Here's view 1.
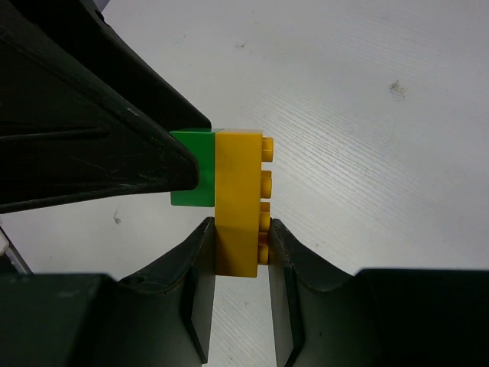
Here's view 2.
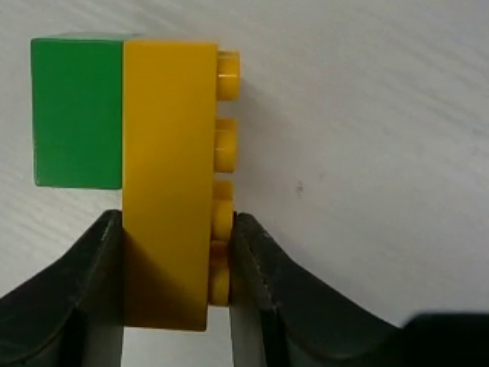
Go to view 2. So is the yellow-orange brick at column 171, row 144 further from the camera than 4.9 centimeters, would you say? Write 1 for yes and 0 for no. 1
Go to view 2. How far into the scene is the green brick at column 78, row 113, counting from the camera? Roughly 12.1 centimeters.
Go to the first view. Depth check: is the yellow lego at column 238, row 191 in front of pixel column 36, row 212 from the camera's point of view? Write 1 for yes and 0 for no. 1
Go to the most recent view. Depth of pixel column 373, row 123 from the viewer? Roughly 17.1 centimeters.
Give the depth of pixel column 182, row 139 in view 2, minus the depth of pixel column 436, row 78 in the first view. -17.0 centimeters.
